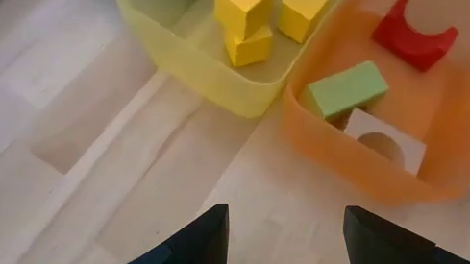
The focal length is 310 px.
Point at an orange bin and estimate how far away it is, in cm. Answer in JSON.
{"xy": [441, 104], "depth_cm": 27.6}
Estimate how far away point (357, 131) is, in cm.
22.5
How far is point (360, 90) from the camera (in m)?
0.235
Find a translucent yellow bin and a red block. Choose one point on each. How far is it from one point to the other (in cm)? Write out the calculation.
Translucent yellow bin: at (219, 81), depth ≈ 21.5 cm
Red block: at (419, 48), depth ≈ 27.7 cm
Offset across the image ≈ 17.9 cm
Depth offset = 27.7 - 21.5 = 6.2 cm
Distance = √(offset across the image² + depth offset²) = √(17.9² + 6.2²) = 18.9 cm
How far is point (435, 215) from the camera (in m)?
0.247
